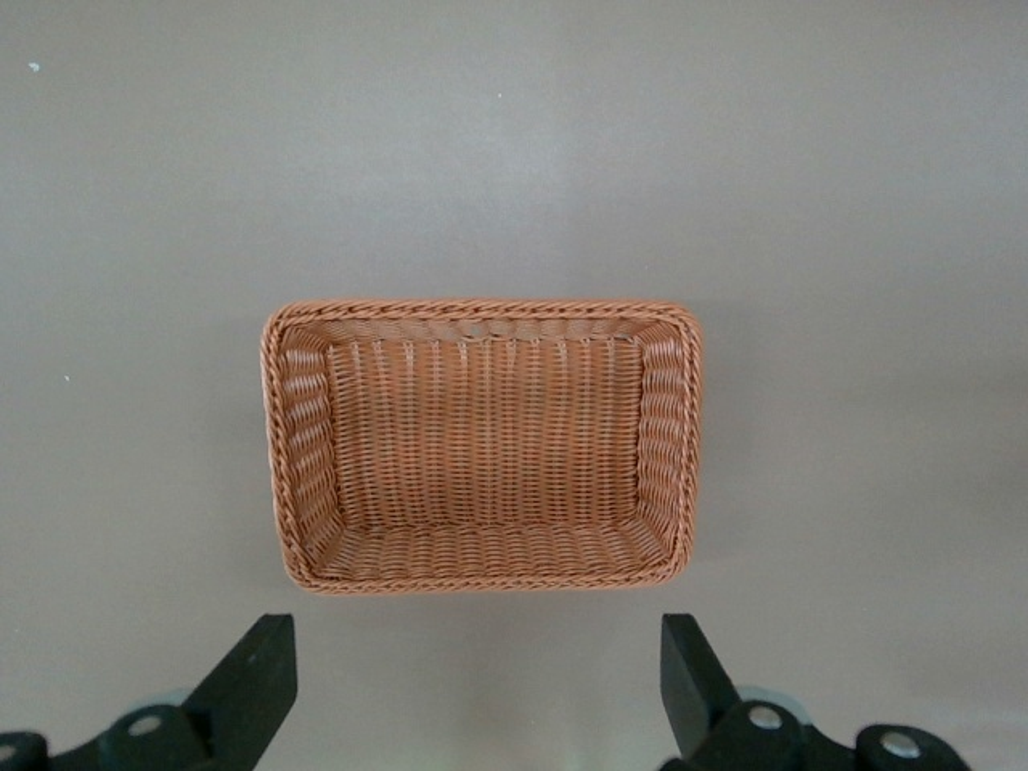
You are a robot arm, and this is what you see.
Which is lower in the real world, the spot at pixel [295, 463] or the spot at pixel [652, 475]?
The spot at pixel [652, 475].
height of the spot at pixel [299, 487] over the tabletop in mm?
47 mm.
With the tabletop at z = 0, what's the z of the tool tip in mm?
390 mm.
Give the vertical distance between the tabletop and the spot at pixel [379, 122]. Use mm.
0 mm.
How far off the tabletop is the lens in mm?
538 mm.
